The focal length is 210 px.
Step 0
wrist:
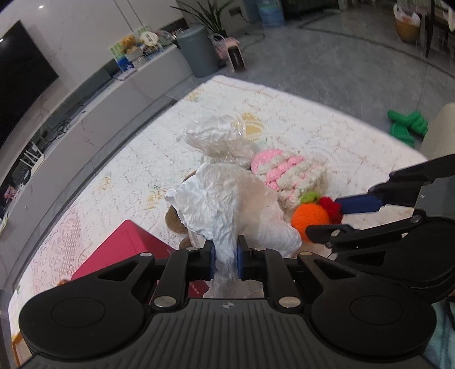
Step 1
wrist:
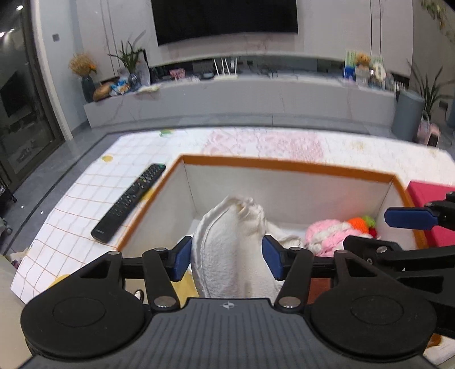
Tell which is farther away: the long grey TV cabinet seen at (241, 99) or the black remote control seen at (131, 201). long grey TV cabinet
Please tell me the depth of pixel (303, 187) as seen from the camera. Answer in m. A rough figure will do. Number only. 0.27
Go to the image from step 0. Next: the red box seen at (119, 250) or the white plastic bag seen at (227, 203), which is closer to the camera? white plastic bag
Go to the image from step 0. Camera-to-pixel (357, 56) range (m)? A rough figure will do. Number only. 1.06
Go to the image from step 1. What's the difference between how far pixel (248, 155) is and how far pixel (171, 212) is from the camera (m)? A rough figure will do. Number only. 0.21
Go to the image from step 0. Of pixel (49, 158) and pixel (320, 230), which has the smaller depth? pixel (320, 230)
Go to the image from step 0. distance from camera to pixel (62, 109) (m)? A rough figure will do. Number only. 1.22
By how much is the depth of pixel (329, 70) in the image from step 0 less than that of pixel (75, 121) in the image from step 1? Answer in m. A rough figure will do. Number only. 0.85
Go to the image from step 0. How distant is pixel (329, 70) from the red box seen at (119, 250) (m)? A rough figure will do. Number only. 1.38
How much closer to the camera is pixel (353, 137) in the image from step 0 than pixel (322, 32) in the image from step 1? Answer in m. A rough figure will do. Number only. 0.95
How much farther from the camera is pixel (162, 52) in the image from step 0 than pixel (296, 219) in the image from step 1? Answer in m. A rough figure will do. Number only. 1.02
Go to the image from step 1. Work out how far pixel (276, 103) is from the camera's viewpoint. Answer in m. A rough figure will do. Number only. 1.54
